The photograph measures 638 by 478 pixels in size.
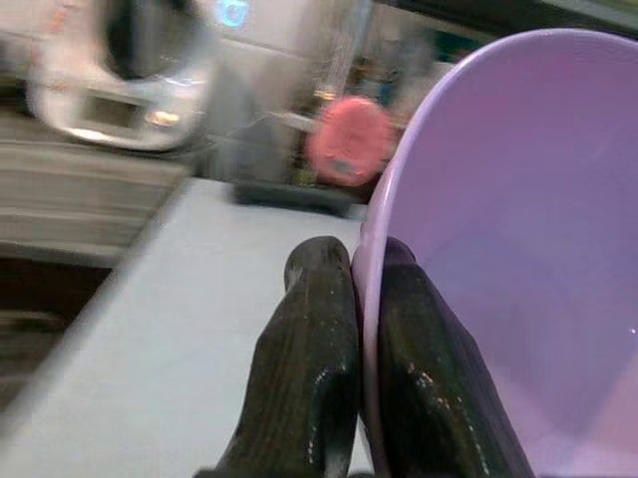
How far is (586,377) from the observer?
0.137 meters

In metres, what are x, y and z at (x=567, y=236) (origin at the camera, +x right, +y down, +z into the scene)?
(0.083, 0.001, 0.133)

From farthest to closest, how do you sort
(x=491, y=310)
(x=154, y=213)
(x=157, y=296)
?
(x=154, y=213) > (x=157, y=296) > (x=491, y=310)

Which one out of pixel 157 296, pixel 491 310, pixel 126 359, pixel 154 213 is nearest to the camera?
pixel 491 310

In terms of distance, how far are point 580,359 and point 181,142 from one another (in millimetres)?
758

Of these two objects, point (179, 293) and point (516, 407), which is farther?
point (179, 293)

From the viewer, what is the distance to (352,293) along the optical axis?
0.071m

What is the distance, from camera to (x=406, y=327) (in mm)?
62

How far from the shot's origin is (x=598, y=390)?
0.136 m

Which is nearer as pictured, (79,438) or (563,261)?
(563,261)

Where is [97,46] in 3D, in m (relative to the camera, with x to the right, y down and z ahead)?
(-0.441, -0.377, 0.809)

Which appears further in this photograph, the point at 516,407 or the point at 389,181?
the point at 516,407

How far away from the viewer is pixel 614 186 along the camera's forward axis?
12.7cm

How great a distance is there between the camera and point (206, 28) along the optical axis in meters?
0.819

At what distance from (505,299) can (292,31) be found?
1.000 metres

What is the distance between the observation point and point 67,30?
31.72 inches

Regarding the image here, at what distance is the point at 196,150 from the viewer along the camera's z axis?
82.3cm

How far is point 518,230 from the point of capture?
5.14 inches

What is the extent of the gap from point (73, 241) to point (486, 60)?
1.329 ft

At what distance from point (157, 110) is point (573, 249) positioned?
0.782 meters

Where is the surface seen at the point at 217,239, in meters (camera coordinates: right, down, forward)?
(-0.111, 0.006, 0.452)

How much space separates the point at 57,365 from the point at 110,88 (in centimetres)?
69.3

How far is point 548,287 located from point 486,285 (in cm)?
2.4
